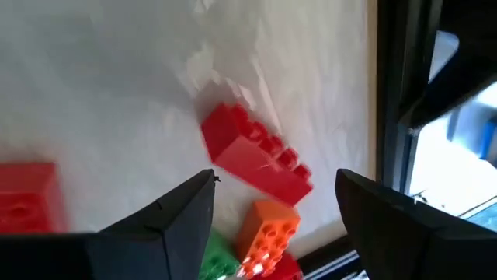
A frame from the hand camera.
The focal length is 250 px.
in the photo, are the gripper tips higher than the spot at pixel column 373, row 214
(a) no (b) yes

b

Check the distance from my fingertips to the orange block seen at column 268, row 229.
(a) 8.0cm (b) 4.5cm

a

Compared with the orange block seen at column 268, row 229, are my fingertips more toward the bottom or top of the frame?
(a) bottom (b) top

b

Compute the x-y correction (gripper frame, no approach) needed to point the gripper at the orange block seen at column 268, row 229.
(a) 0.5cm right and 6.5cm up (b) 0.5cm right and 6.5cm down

b

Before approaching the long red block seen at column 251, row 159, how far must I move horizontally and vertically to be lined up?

0.8cm left and 0.6cm up

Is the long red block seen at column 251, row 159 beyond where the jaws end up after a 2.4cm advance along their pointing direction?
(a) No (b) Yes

a

